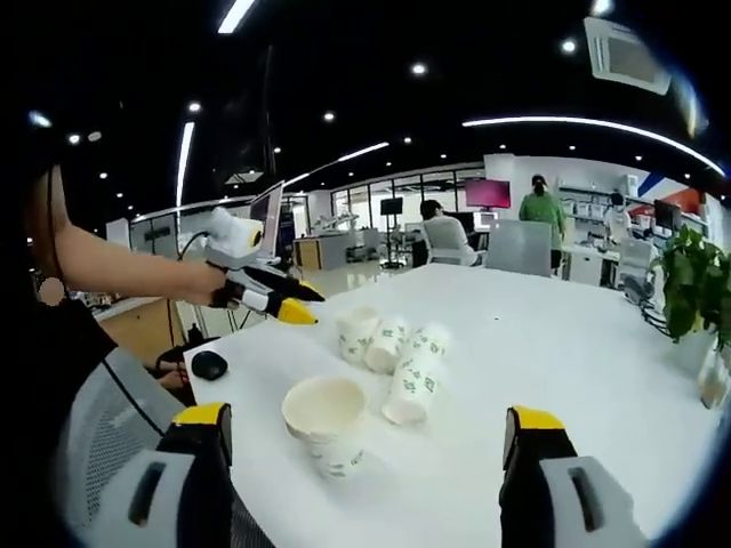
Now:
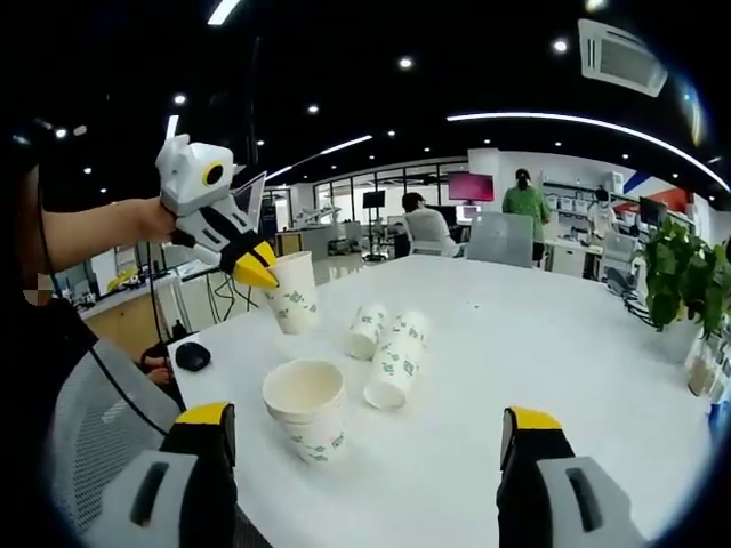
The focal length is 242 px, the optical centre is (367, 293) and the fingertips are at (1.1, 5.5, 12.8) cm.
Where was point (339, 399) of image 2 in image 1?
[359, 418]
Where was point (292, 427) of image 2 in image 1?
[313, 446]
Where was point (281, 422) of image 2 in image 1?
[301, 441]
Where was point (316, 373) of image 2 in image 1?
[337, 392]
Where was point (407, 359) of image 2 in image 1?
[428, 375]
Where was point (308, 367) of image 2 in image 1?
[329, 385]
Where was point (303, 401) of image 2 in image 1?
[323, 420]
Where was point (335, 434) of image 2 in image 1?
[354, 452]
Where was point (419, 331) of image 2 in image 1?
[440, 345]
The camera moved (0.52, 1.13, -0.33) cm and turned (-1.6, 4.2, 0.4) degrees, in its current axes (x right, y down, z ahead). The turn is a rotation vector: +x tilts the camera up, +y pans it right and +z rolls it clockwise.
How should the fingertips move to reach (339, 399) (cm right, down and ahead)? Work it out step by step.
In image 1: (359, 418)
Lens distortion: too large to triangulate
Depth by eye ≈ 18.1 cm
Right of the camera ≈ -2.2 cm
Down from the camera ≈ 8.5 cm
From the fingertips = (right, down, depth) − fingertips = (-2.2, 8.5, 18.1) − (1.1, 5.5, 12.8) = (-3.3, 3.0, 5.3) cm
Between the fingers? no
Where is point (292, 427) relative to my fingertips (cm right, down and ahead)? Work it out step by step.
In image 1: (313, 446)
Lens distortion: too large to triangulate
Depth by eye ≈ 16.6 cm
Right of the camera ≈ -6.0 cm
Down from the camera ≈ 10.8 cm
From the fingertips = (right, down, depth) − fingertips = (-6.0, 10.8, 16.6) − (1.1, 5.5, 12.8) = (-7.1, 5.3, 3.8) cm
Between the fingers? no
